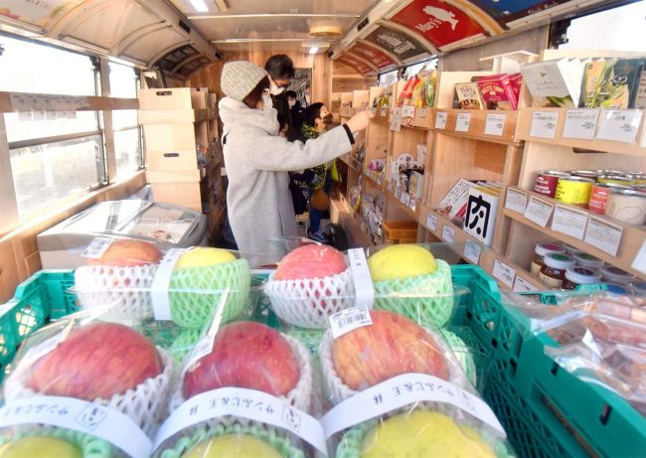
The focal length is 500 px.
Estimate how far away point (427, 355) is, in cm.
41.1
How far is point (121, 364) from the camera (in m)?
0.397
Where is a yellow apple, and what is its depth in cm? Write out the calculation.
Location: (401, 262)
Opposite edges: (368, 265), (434, 259)
Size in the image = √((434 − 368)² + (265 − 259)²) = 66 px
Physical size ≈ 7.1 cm
Depth = focal length × physical size ÷ size in the image = 500 × 7.1 ÷ 66 = 53.8 cm
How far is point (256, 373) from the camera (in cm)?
39.3
